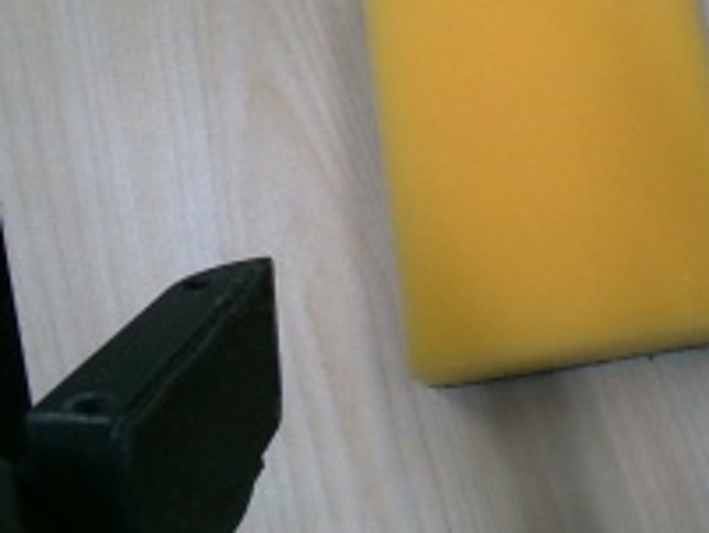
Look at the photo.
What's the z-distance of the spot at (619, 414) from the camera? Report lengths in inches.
around 6.5in
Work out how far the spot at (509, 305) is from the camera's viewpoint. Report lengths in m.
around 0.141m
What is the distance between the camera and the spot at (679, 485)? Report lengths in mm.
around 158mm
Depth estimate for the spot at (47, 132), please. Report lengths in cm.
around 20.8cm
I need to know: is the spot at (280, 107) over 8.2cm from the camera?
yes
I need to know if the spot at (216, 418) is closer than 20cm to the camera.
yes
